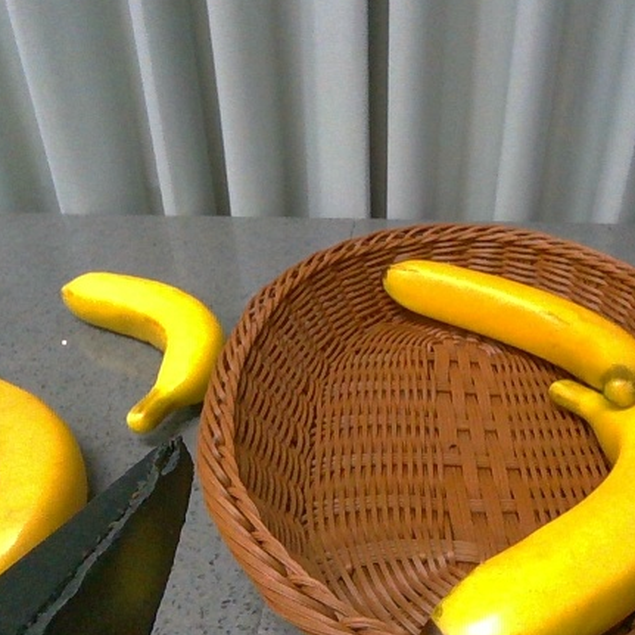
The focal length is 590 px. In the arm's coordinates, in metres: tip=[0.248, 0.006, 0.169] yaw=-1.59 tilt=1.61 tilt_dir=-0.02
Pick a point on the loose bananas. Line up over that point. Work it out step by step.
Loose bananas: at (2, 451)
Where the gripper would land: below the image
Gap right in the image: about -0.188 m
Gap up in the image: about 0.143 m
Image right, in the arm's axes = (cos(yaw), sin(yaw)) = (cos(-1.59), sin(-1.59)) = (-0.019, -1.000)
Image up, in the arm's axes = (-sin(yaw), cos(yaw)) = (1.000, -0.019)
Move = gap right * image right + gap up * image up = -0.188 * (-0.019, -1.000) + 0.143 * (1.000, -0.019) = (0.147, 0.185) m
New position = tip + move = (0.248, 0.006) + (0.147, 0.185) = (0.395, 0.191) m
Distance to move = sqrt(0.147^2 + 0.185^2) = 0.236 m
Lined up already (within 0.02 m)? 0.236 >= 0.02, so no
